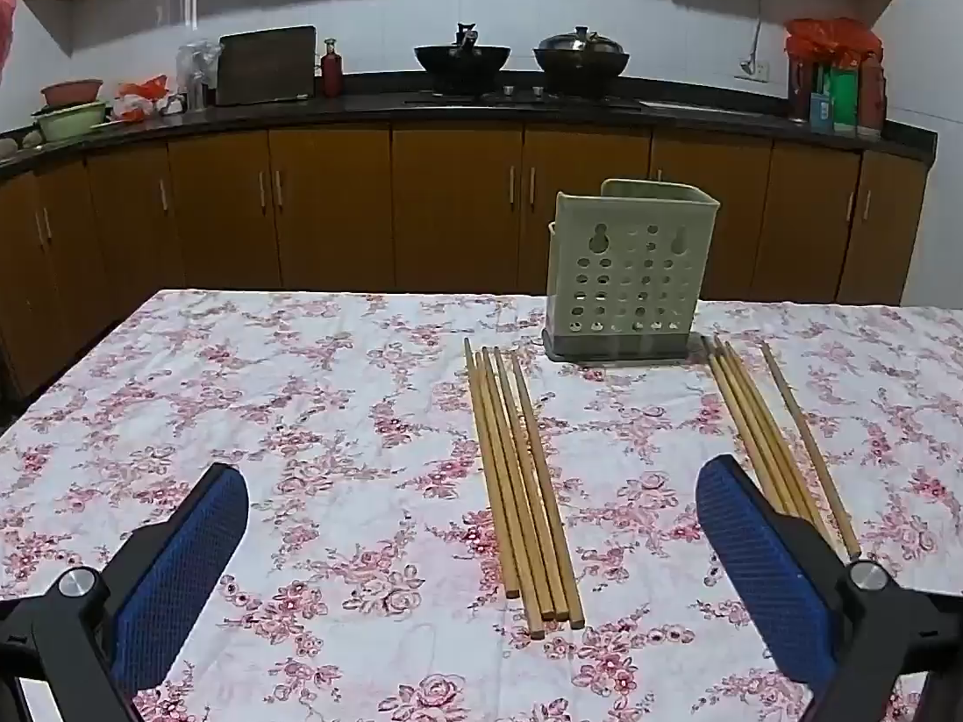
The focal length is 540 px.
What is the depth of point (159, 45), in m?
1.886
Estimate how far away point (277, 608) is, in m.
0.228
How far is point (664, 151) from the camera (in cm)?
150.9
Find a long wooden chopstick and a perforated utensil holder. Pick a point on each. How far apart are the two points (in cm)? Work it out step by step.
Long wooden chopstick: at (476, 390), depth ≈ 41.6 cm
Perforated utensil holder: at (628, 256), depth ≈ 42.1 cm
Gap in the image plane ≈ 16.1 cm
Depth gap = 42.1 − 41.6 = 0.5 cm
Total distance = √(gap in the image plane² + depth gap²) = √(16.1² + 0.5²) = 16.1 cm
